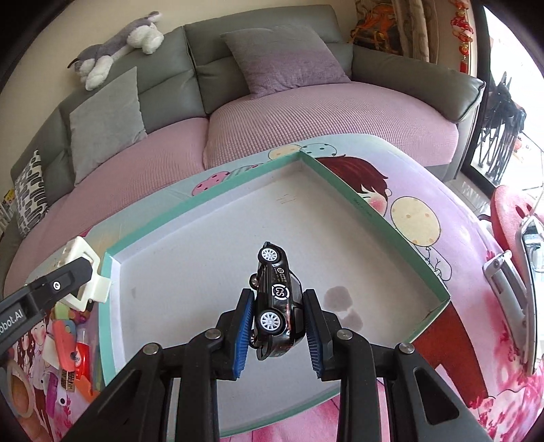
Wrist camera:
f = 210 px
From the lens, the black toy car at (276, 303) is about 0.103 m away.
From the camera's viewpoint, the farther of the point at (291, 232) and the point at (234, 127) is the point at (234, 127).
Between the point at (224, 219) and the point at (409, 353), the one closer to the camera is the point at (409, 353).
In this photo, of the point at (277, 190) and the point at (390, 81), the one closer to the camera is the point at (277, 190).
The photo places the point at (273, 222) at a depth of 0.219 m.
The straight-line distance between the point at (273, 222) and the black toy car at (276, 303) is 0.127 m.
